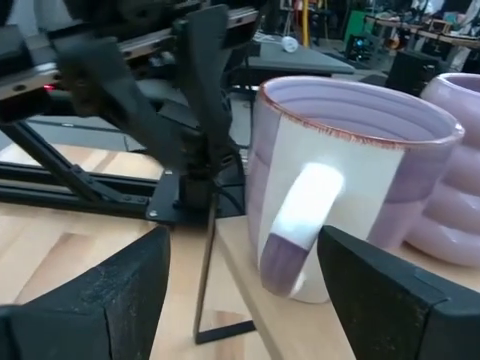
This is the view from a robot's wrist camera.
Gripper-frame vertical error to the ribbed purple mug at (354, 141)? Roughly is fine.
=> Shift 3 centimetres up.
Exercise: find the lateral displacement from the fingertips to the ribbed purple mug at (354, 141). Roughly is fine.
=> 4 centimetres to the right.
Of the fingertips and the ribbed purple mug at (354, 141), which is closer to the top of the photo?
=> The ribbed purple mug at (354, 141) is closer to the top edge than the fingertips.
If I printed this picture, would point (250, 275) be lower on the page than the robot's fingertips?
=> Yes.
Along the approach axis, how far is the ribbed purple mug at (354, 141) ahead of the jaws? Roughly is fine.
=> 1 centimetre from the fingertips.
